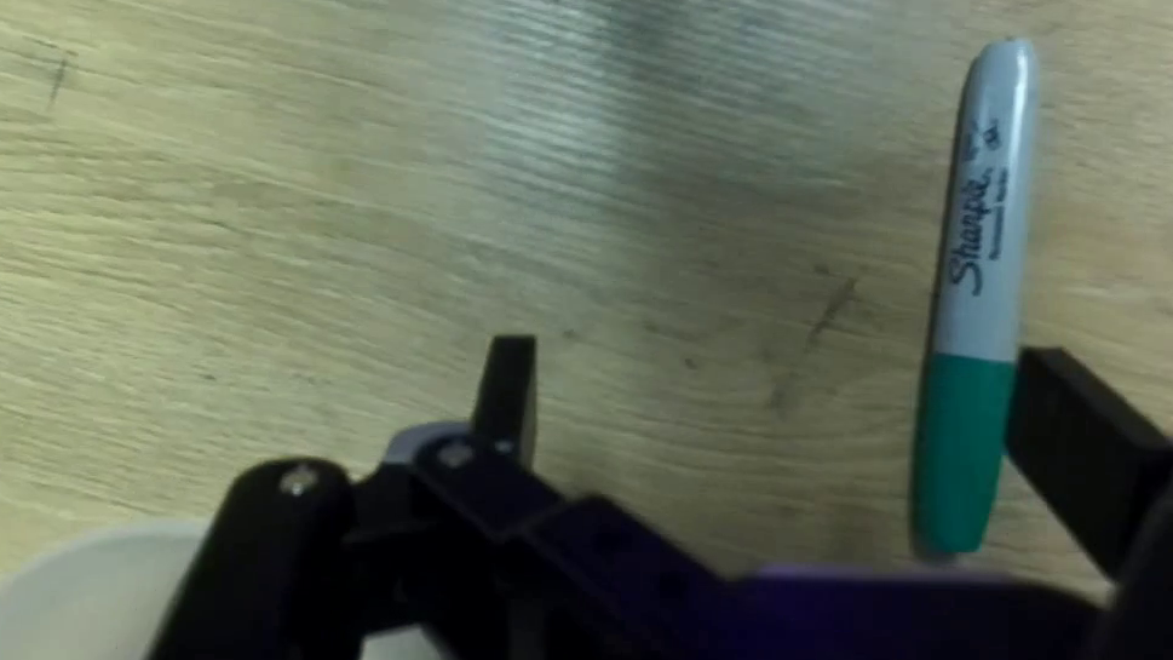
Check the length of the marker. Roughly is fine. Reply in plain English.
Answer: Approximately 0.14m.
